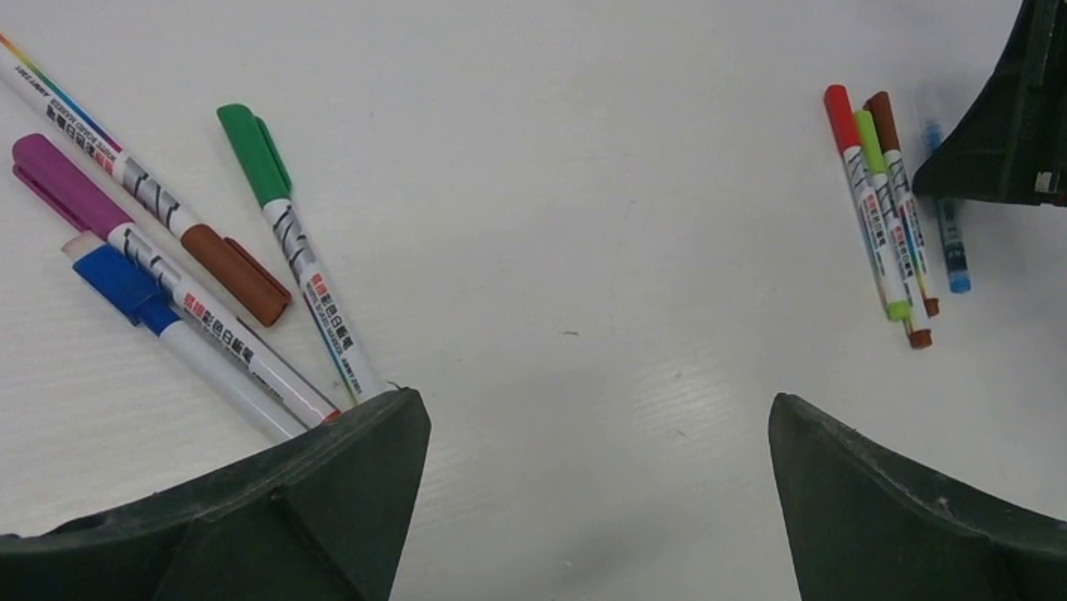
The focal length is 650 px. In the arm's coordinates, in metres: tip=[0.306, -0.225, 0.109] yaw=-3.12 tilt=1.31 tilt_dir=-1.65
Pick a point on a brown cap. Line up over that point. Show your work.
Brown cap: at (221, 255)
Spot straight below the gripper: (506, 481)
Error right in the image ~ -0.106 m
Error up in the image ~ 0.066 m
Image right, in the arm's axes = (cos(yaw), sin(yaw)) = (cos(-3.12), sin(-3.12)) = (-1.000, -0.022)
Image up, in the arm's axes = (-sin(yaw), cos(yaw)) = (0.022, -1.000)
Move = error right * image right + error up * image up = -0.106 * (-1.000, -0.022) + 0.066 * (0.022, -1.000) = (0.107, -0.064) m
New position = tip + move = (0.306, -0.225) + (0.107, -0.064) = (0.413, -0.289) m
Distance to move = sqrt(0.107**2 + (-0.064)**2) = 0.125 m
Lined up to begin with (within 0.02 m)? 0.125 >= 0.02, so no
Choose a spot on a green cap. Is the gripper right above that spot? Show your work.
Green cap: at (251, 143)
Spot straight below the gripper: (506, 481)
Error right in the image ~ -0.106 m
Error up in the image ~ 0.112 m
Image right, in the arm's axes = (cos(yaw), sin(yaw)) = (cos(-3.12), sin(-3.12)) = (-1.000, -0.022)
Image up, in the arm's axes = (-sin(yaw), cos(yaw)) = (0.022, -1.000)
Move = error right * image right + error up * image up = -0.106 * (-1.000, -0.022) + 0.112 * (0.022, -1.000) = (0.108, -0.110) m
New position = tip + move = (0.306, -0.225) + (0.108, -0.110) = (0.414, -0.335) m
Distance to move = sqrt(0.108**2 + (-0.110)**2) = 0.154 m
Lined up (within 0.02 m)? 0.154 >= 0.02, so no
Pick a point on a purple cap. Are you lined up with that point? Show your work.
Purple cap: at (44, 168)
Spot straight below the gripper: (506, 481)
Error right in the image ~ -0.160 m
Error up in the image ~ 0.086 m
Image right, in the arm's axes = (cos(yaw), sin(yaw)) = (cos(-3.12), sin(-3.12)) = (-1.000, -0.022)
Image up, in the arm's axes = (-sin(yaw), cos(yaw)) = (0.022, -1.000)
Move = error right * image right + error up * image up = -0.160 * (-1.000, -0.022) + 0.086 * (0.022, -1.000) = (0.162, -0.082) m
New position = tip + move = (0.306, -0.225) + (0.162, -0.082) = (0.468, -0.307) m
Distance to move = sqrt(0.162**2 + (-0.082)**2) = 0.182 m
Lined up (within 0.02 m)? 0.182 >= 0.02, so no
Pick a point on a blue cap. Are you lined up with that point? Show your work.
Blue cap: at (110, 273)
Spot straight below the gripper: (506, 481)
Error right in the image ~ -0.135 m
Error up in the image ~ 0.054 m
Image right, in the arm's axes = (cos(yaw), sin(yaw)) = (cos(-3.12), sin(-3.12)) = (-1.000, -0.022)
Image up, in the arm's axes = (-sin(yaw), cos(yaw)) = (0.022, -1.000)
Move = error right * image right + error up * image up = -0.135 * (-1.000, -0.022) + 0.054 * (0.022, -1.000) = (0.136, -0.051) m
New position = tip + move = (0.306, -0.225) + (0.136, -0.051) = (0.442, -0.276) m
Distance to move = sqrt(0.136**2 + (-0.051)**2) = 0.145 m
Lined up (within 0.02 m)? 0.145 >= 0.02, so no
